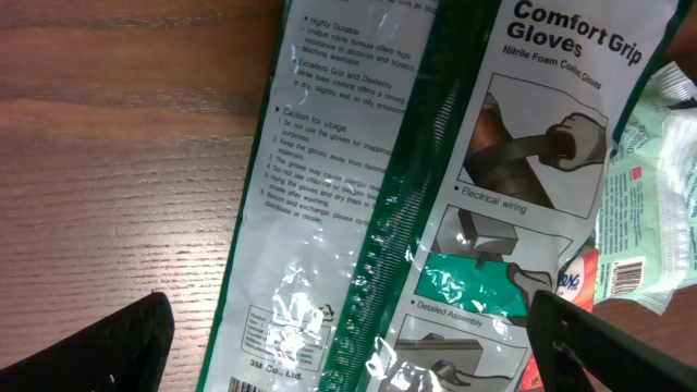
Q1. Is the gripper going to be short of the smaller packet seen at (644,250) even after moving 0.06 m in the direction it points? Answer yes or no.
A1. Yes

Q2. Is the gripper going to be short of the glove pack seen at (437,196) even after moving 0.092 m in the direction it points? Answer yes or no.
A2. No

Q3. Tell me if the smaller packet seen at (644,250) is further right than the fingers. Answer yes or no.
A3. Yes

Q4. how about the glove pack seen at (437,196), up or down from the gripper's centerline in the gripper cam?
A4. Up

Q5. Is the glove pack seen at (437,196) to the gripper's left or to its right?
A5. Right

